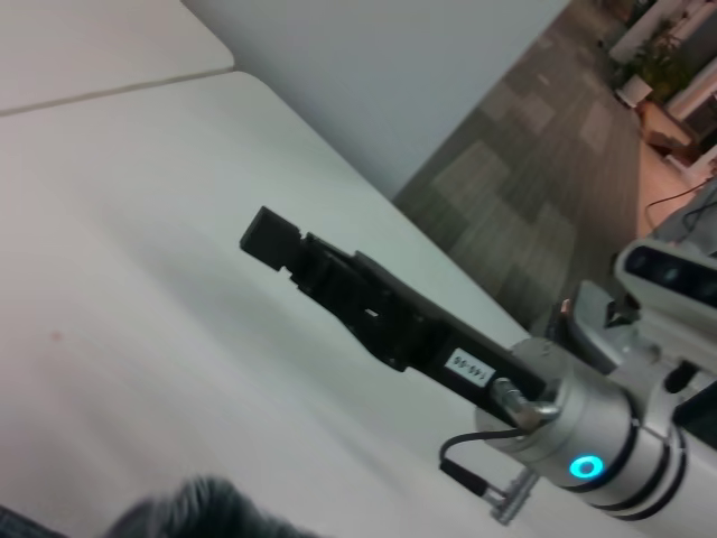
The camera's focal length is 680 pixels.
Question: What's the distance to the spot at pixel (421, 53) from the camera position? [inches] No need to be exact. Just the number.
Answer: 25

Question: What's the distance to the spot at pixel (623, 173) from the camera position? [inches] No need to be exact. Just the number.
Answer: 169

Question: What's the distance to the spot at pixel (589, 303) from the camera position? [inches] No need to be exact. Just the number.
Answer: 77

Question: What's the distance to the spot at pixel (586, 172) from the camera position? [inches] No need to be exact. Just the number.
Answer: 149

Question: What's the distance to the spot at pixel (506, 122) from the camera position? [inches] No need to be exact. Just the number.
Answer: 138

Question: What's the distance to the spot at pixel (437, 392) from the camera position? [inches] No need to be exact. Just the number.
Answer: 20

